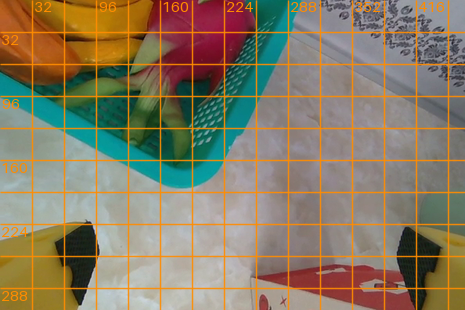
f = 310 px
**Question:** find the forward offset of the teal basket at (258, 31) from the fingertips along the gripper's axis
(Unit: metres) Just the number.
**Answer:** 0.282

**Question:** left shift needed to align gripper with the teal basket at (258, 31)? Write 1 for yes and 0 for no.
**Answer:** 0

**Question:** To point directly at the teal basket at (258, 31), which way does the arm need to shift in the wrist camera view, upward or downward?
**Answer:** up

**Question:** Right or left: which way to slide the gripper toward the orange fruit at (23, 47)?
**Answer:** left

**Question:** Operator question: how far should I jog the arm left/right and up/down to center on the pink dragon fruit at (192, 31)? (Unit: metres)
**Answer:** left: 0.048; up: 0.029

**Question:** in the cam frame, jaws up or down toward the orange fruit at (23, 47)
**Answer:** up

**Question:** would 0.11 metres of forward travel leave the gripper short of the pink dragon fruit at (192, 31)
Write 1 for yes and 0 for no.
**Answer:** 1

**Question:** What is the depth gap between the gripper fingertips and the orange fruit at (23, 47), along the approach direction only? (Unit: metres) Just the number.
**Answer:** 0.160

